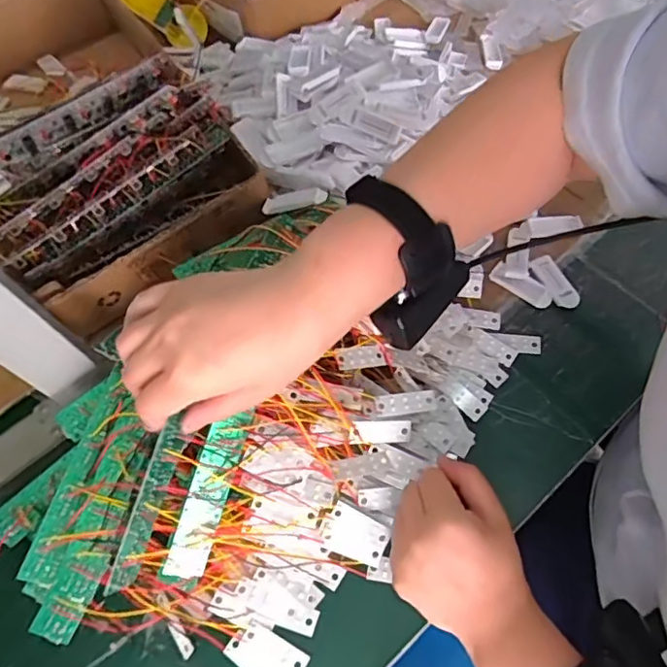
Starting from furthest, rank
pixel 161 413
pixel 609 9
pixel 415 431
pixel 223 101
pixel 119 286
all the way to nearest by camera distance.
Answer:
pixel 609 9
pixel 223 101
pixel 119 286
pixel 415 431
pixel 161 413

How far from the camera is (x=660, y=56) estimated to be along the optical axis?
0.260 metres

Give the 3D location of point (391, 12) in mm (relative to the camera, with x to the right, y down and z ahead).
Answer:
(80, -417, 727)

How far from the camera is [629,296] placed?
0.473 meters

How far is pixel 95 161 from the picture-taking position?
488 millimetres

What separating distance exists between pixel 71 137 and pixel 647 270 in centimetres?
50.9

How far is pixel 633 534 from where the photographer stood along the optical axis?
41.1 cm

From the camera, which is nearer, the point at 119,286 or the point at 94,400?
the point at 94,400

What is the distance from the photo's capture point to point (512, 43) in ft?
2.114

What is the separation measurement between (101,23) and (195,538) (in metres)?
0.656

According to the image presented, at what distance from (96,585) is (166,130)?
1.180 ft

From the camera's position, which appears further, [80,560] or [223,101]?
[223,101]

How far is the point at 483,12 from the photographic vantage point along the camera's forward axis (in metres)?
0.698

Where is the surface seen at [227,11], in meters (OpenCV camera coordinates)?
(-0.117, -0.372, 0.670)

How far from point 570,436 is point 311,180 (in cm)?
31.0

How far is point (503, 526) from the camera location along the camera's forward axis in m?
0.368

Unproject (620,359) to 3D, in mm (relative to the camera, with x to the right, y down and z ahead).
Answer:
(244, 22, 447)

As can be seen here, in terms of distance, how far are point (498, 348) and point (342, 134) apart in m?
0.240

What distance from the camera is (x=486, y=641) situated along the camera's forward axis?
1.134 ft

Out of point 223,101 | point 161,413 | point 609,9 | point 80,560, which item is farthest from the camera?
point 609,9

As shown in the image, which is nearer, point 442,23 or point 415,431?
point 415,431

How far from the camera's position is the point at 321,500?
1.318 ft

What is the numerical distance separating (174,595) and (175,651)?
42mm
